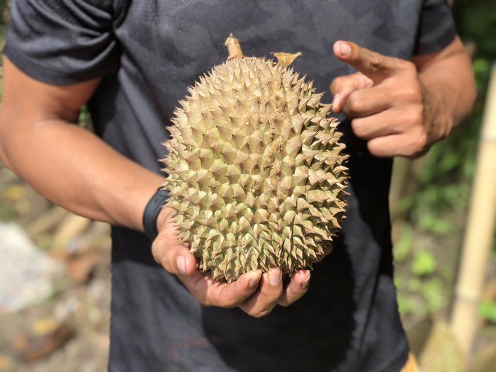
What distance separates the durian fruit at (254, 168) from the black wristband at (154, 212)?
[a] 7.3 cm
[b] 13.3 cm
b
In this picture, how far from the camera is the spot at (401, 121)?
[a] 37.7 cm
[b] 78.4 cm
b
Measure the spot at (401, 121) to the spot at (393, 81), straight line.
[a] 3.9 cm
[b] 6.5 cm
a
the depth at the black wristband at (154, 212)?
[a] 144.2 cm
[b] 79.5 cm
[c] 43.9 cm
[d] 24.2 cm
b
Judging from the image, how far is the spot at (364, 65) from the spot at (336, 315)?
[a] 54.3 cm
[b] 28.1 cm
b
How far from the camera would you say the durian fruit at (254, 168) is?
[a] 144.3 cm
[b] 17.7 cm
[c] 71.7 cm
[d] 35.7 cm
c
